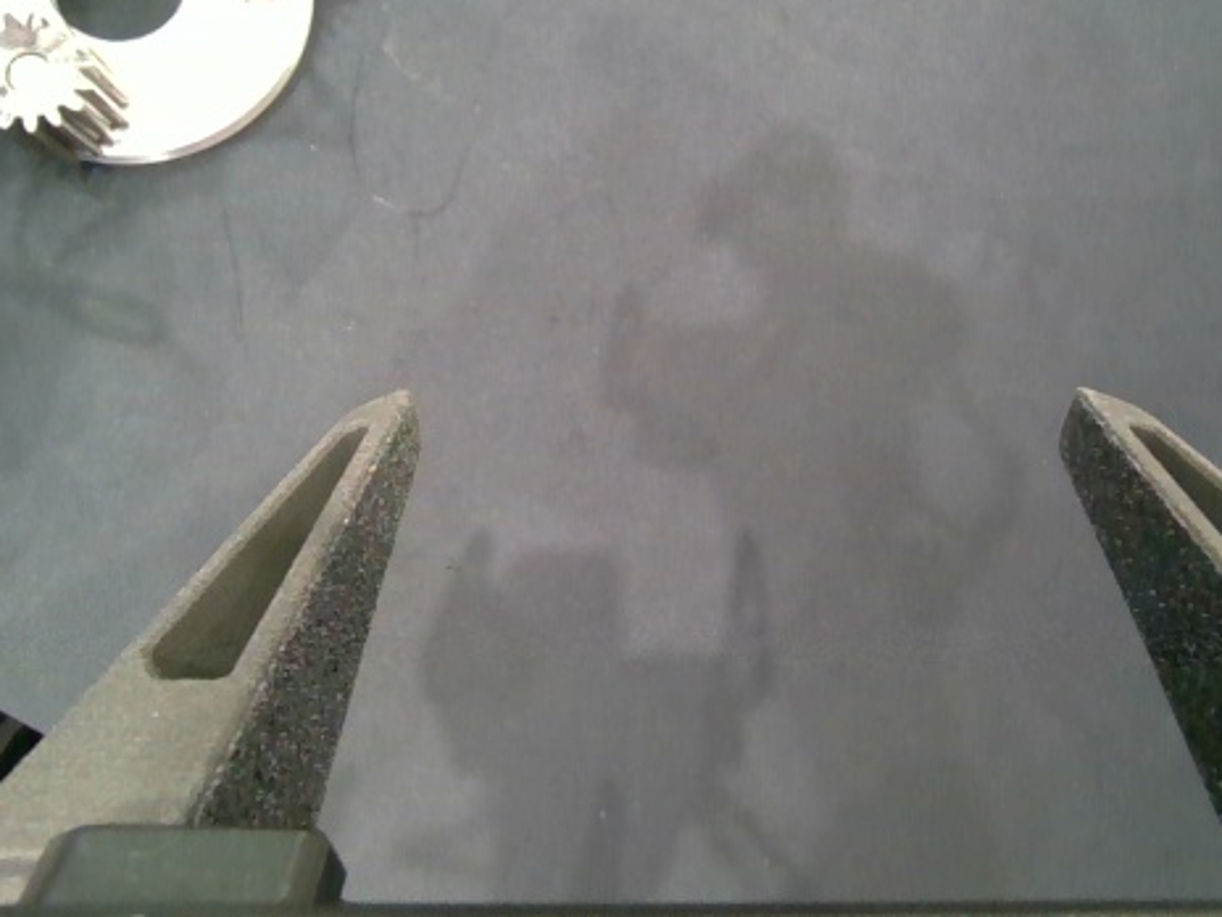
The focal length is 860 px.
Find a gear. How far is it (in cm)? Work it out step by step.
Pixel: (38, 83)
Endpoints: (28, 134), (72, 35)
Span in pixels = sqrt((72 - 28)**2 + (134 - 35)**2) = 108 px
Real span ~ 3.7 cm
Distance from the camera = focal length * real span / span in pixels = 860 * 3.7 / 108 = 29.5 cm
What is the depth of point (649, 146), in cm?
34.4
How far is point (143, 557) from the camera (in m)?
0.309
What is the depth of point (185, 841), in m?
0.063
